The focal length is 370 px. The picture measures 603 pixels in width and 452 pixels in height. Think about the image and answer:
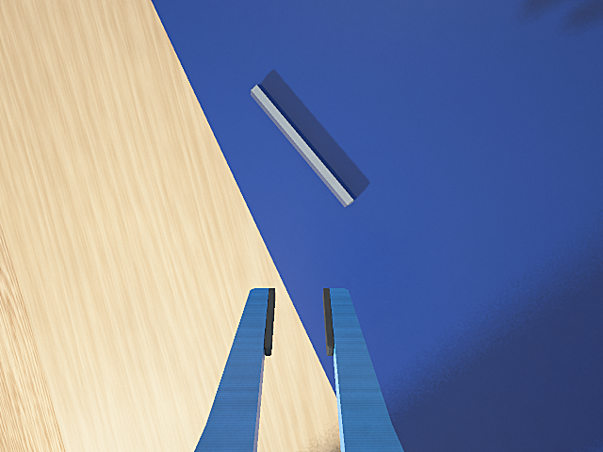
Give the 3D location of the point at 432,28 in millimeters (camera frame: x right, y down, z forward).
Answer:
(68, -102, 188)

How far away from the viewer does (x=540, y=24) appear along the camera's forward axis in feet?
0.587

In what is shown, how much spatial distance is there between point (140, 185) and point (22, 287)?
0.371ft

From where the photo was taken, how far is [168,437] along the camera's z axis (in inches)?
9.17

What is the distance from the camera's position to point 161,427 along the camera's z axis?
0.233 meters

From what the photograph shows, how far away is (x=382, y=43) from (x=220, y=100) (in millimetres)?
94

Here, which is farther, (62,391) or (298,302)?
(62,391)

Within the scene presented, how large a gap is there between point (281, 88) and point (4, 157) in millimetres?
192

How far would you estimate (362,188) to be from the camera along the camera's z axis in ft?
0.654

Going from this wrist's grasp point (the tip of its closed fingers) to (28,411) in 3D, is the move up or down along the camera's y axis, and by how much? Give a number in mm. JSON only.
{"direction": "down", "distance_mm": 583}

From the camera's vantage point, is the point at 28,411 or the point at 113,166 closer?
the point at 113,166

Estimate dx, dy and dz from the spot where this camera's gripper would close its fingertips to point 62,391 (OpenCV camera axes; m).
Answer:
(-0.160, 0.089, 0.122)

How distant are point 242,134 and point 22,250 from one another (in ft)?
0.562

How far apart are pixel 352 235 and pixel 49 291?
8.00 inches

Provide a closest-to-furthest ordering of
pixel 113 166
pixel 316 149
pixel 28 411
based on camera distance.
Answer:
pixel 316 149
pixel 113 166
pixel 28 411

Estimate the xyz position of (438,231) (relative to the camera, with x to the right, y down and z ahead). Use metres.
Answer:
(0.073, 0.003, 0.194)

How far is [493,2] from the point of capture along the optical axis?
0.597 ft

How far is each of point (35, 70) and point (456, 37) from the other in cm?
25.4

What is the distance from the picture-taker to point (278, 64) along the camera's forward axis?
20.3cm

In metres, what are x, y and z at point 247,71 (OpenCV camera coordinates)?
(-0.031, -0.088, 0.207)

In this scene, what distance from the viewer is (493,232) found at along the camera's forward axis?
0.189 metres

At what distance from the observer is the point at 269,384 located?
0.218 m

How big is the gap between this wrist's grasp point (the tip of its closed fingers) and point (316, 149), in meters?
0.099

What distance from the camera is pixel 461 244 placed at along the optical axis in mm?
192

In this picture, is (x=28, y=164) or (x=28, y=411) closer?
(x=28, y=164)

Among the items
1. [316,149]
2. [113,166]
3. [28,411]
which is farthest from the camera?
[28,411]
